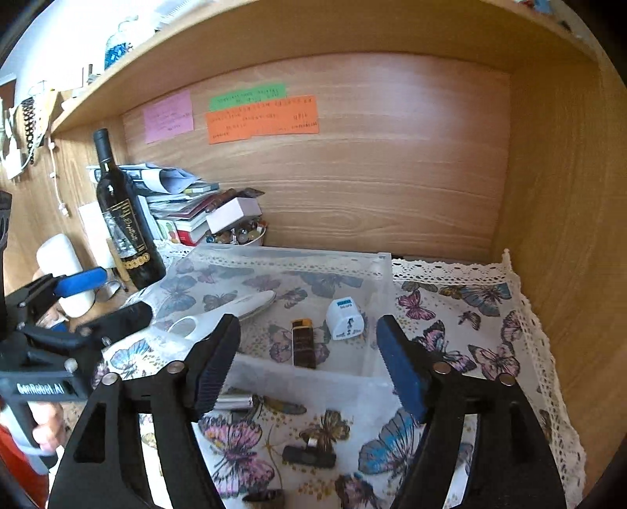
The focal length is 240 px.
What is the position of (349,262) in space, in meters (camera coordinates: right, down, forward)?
(0.063, 0.004, 0.356)

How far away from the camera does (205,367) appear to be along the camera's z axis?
73 mm

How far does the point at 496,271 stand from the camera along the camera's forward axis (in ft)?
0.93

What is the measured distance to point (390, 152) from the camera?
1.063 feet

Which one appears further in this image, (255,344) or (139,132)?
(139,132)

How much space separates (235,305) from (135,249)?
8.39 inches

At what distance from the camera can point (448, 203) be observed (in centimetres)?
33.7

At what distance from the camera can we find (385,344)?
9.8 centimetres

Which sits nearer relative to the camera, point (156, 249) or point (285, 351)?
point (285, 351)

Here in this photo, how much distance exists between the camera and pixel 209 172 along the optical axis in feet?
1.37

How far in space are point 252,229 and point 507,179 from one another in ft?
1.43

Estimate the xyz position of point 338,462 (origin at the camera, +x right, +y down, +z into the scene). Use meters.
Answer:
(0.025, 0.164, 0.143)

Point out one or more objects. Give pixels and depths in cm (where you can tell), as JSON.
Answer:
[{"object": "white foot file", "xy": [239, 307], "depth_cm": 27.4}, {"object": "clear plastic bin", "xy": [376, 274]}, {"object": "dark wine bottle", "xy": [125, 223], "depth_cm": 29.8}, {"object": "white cylinder", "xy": [65, 269]}, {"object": "white plug adapter", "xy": [345, 318], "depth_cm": 23.3}, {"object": "brown lighter", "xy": [302, 345], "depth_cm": 24.1}]

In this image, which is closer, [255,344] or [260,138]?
[255,344]

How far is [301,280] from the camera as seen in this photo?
0.35m

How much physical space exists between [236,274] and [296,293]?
4.29 inches

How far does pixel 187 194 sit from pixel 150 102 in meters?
0.26

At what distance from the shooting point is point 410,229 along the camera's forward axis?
0.38m
